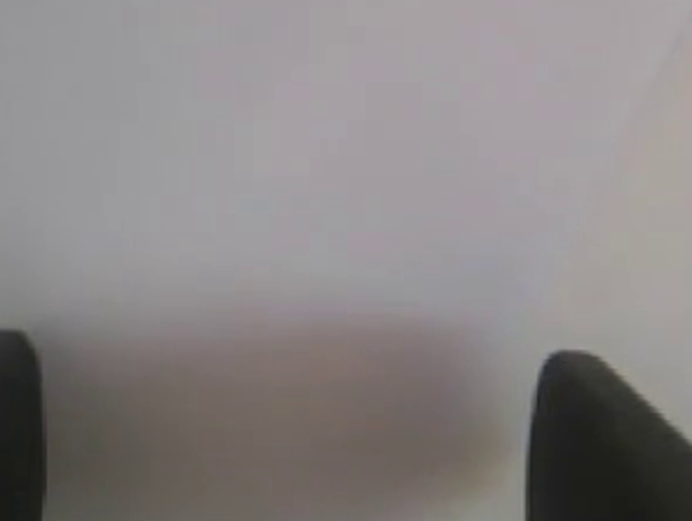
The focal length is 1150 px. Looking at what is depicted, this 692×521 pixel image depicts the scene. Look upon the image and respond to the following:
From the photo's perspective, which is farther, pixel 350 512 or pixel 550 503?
pixel 350 512

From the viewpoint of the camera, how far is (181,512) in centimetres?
13.7

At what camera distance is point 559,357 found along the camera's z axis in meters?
0.118

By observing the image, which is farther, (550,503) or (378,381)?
(378,381)

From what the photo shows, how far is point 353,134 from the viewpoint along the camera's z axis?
134 mm

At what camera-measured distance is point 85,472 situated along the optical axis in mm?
134

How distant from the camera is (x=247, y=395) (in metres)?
0.136

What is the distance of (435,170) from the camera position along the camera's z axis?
13.6 cm

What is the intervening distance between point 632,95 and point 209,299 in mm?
56

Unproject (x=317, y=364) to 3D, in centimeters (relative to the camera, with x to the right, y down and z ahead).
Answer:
(-0.3, 1.2, 13.7)

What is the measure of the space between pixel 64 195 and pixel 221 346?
2.5cm

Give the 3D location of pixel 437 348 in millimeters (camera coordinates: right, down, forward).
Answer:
(11, 10, 139)

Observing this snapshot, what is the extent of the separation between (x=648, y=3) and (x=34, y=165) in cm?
7.4

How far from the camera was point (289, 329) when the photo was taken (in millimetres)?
136

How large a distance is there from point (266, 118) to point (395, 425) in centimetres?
4.0

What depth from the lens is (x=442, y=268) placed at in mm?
138

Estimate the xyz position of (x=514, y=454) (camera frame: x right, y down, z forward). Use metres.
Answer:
(0.020, 0.023, 0.143)

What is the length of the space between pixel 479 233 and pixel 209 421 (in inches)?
1.52

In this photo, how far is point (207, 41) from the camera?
0.129 metres

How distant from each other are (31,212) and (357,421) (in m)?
0.045
